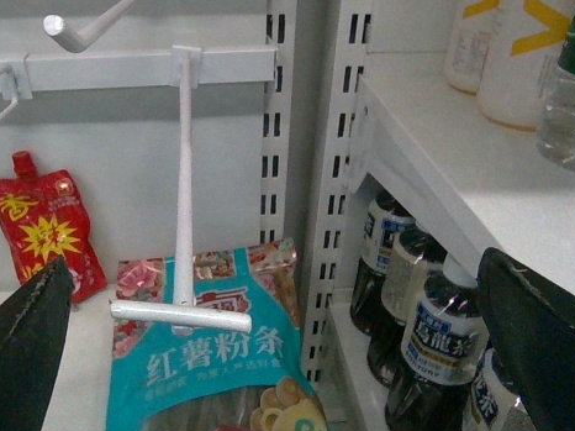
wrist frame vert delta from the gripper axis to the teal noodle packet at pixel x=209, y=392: 0.288 meters down
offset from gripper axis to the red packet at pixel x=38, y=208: 0.196 meters left, 0.216 meters down
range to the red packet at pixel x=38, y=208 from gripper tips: 0.449 meters
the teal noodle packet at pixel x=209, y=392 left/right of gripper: Left
